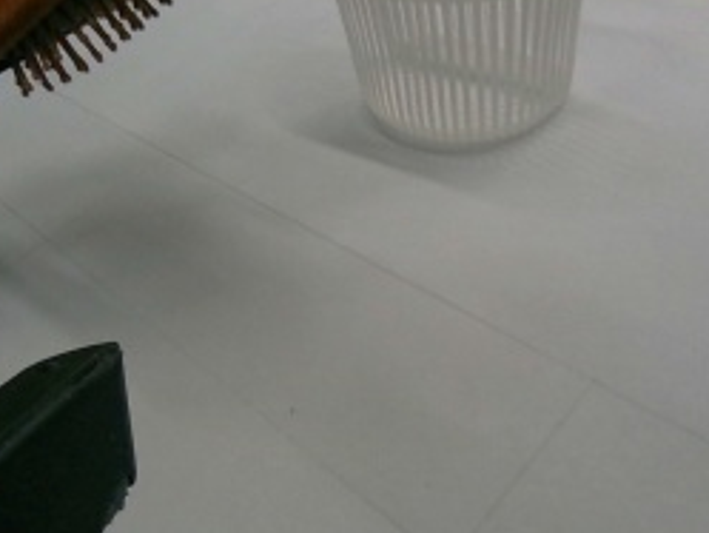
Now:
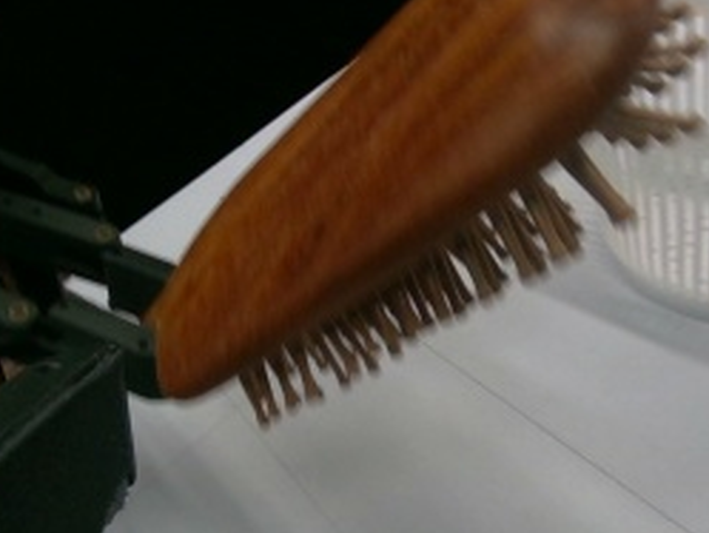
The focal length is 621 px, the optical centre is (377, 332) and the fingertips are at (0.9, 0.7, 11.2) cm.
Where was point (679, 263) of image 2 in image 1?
[408, 105]
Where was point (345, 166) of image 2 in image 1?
out of view
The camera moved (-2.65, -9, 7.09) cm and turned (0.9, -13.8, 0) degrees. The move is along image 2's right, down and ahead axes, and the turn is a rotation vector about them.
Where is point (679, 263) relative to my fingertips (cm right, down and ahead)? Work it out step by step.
Match in image 1: (408, 105)
Lens distortion: small
Without the rotation = (408, 105) rotated by (-0.9, 13.8, 0) degrees = (562, 107)
Parallax in y = 107 - 263 = -156 px
Pixels from centre = 107 - 332 = -225 px
Depth = (focal length * move down - pixels from centre * move ahead) / parallax = (621 * (-9) - (-225) * 7.09) / (-156) = (-5589 - (-1595.25)) / (-156) = -3993.75 / (-156) = 25.6 cm
Right of the camera = (x - centre x) * depth / focal length = (679 - 377) * 25.6 / 621 = 12.4 cm
Down from the camera = (y - centre y) * depth / focal length = (263 - 332) * 25.6 / 621 = -2.8 cm
From the fingertips = (right, down, depth) - fingertips = (12.4, -2.8, 25.6) - (0.9, 0.7, 11.2) = (11.5, -3.5, 14.4) cm
Between the fingers? no
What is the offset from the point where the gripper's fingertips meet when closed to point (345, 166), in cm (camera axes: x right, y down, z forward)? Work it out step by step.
Match in image 1: out of view, so can't triangulate
Depth by eye ~ 10.0 cm
Right of the camera = (x - centre x) * depth / focal length = (345 - 377) * 10.0 / 621 = -0.5 cm
Down from the camera = (y - centre y) * depth / focal length = (166 - 332) * 10.0 / 621 = -2.7 cm
From the fingertips = (right, down, depth) - fingertips = (-0.5, -2.7, 10.0) - (0.9, 0.7, 11.2) = (-1.4, -3.4, -1.2) cm
Between the fingers? no
